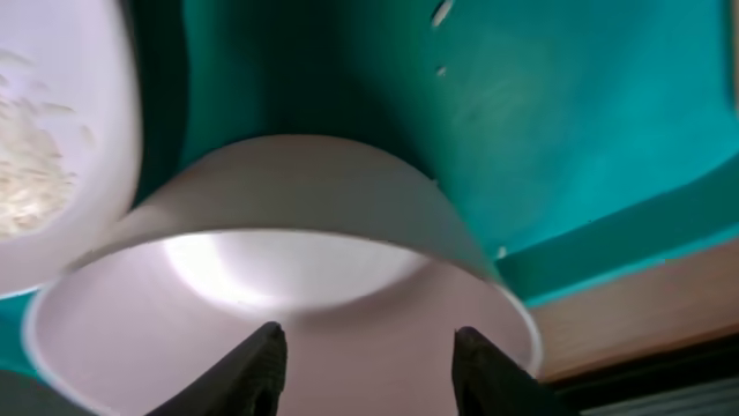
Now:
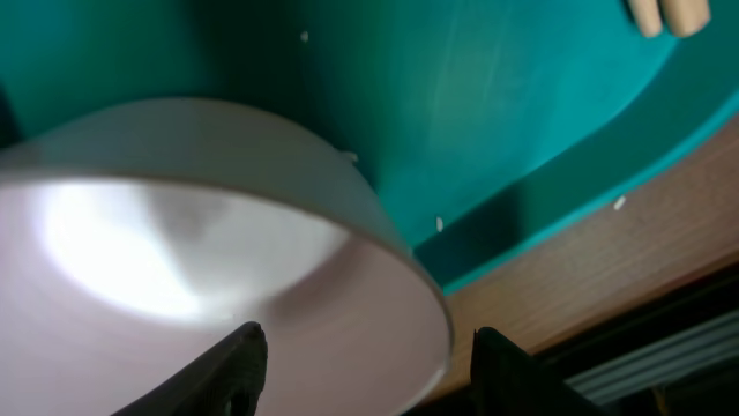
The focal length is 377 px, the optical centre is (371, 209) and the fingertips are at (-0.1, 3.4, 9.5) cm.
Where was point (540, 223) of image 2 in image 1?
[576, 277]
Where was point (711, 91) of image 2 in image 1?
out of view
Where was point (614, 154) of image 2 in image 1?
[673, 221]
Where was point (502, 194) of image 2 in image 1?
[561, 237]
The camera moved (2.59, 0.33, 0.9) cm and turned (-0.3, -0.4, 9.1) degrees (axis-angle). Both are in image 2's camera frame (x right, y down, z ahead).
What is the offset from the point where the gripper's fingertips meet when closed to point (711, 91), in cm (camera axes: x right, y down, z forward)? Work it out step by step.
Same point in image 1: out of view, so can't triangulate
Depth ≈ 9.2 cm
Right of the camera ≈ 8.5 cm
Down from the camera ≈ -2.9 cm
From the fingertips = (right, down, depth) − fingertips = (8.5, -2.9, 9.2) − (-0.1, 3.4, 9.5) = (8.6, -6.3, -0.3) cm
Would closing now pinch that exact spot? no
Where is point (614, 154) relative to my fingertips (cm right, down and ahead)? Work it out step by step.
Same point in image 1: (673, 221)
Lens distortion: small
With the camera's turn undone = (673, 221) rotated by (0.3, 0.4, -9.1) degrees = (675, 171)
Parallax in x = 675 − 614 = 61 px
Pixels from centre = 675 − 371 = 304 px
Depth = (focal length × move right − pixels from centre × move ahead) ÷ parallax = (377 × 2.59 − 304 × 0.9) ÷ 61 = (976.43 − 273.6) ÷ 61 = 702.83 ÷ 61 = 11.5 cm
Right of the camera = (x − centre x) × depth ÷ focal length = (614 − 371) × 11.5 ÷ 377 = 7.4 cm
Down from the camera = (y − centre y) × depth ÷ focal length = (154 − 209) × 11.5 ÷ 377 = -1.7 cm
From the fingertips = (right, down, depth) − fingertips = (7.4, -1.7, 11.5) − (-0.1, 3.4, 9.5) = (7.5, -5.1, 2.0) cm
Would closing now pinch that exact spot? no
